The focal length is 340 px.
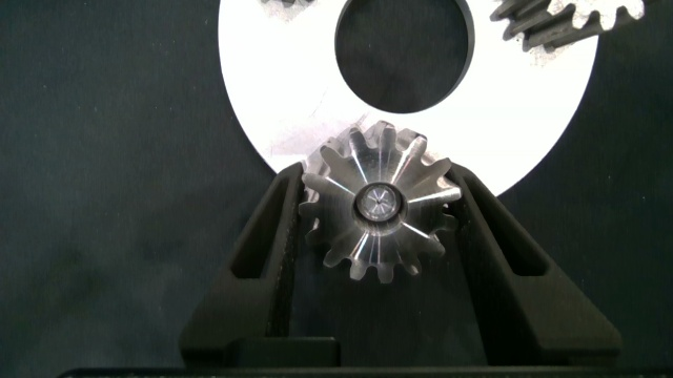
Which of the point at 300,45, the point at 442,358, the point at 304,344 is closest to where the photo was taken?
the point at 304,344

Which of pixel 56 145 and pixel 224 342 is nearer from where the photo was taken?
pixel 224 342

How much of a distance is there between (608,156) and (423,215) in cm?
8.7

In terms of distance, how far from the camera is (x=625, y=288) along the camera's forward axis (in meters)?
0.142

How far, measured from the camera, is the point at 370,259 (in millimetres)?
106

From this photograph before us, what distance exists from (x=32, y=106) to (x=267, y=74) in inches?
4.02

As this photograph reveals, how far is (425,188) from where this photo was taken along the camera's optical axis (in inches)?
3.95

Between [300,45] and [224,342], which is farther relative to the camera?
[300,45]

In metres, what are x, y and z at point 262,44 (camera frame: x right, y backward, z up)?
(-0.029, -0.125, 0.053)

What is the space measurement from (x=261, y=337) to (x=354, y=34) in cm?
10.9

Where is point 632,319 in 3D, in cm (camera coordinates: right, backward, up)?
(12.4, -14.4, -5.5)

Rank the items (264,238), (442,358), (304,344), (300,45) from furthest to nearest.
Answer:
(442,358) → (300,45) → (264,238) → (304,344)

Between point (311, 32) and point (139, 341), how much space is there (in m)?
0.160

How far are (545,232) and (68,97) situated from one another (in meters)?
0.203

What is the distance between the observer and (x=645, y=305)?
0.468 ft

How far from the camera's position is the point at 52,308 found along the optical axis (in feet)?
0.526

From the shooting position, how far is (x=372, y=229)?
0.339ft

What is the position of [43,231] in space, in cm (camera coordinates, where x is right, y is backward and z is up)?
(-13.4, -15.2, -1.9)

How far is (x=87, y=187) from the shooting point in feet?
0.482

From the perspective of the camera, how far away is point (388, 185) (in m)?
0.100

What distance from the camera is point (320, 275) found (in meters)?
0.149

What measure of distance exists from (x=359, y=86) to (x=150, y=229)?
0.356ft

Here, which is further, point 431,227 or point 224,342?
point 431,227
